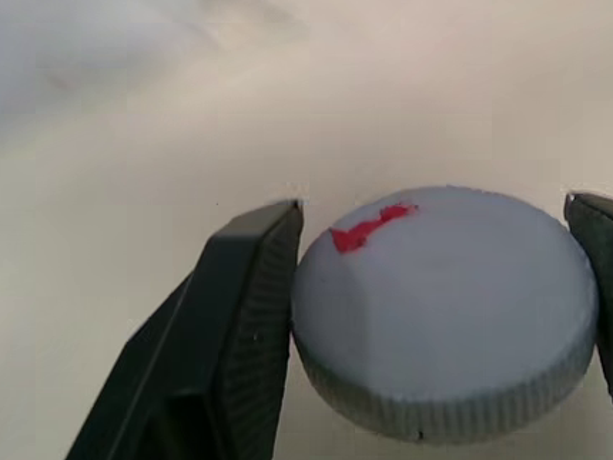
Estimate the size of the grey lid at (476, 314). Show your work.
True span ≈ 4.3 cm
Edge pixels: (292, 314), (598, 314)
Span in pixels = 598 − 292 = 306 px
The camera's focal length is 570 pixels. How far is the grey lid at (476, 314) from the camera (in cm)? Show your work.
Depth = focal length × true span ÷ span in pixels = 570 × 4.3 ÷ 306 = 8.0 cm
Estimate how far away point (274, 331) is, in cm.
7.6
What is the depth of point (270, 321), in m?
0.074
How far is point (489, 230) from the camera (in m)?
0.090
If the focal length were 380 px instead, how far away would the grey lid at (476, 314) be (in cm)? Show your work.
Depth = focal length × true span ÷ span in pixels = 380 × 4.3 ÷ 306 = 5.3 cm
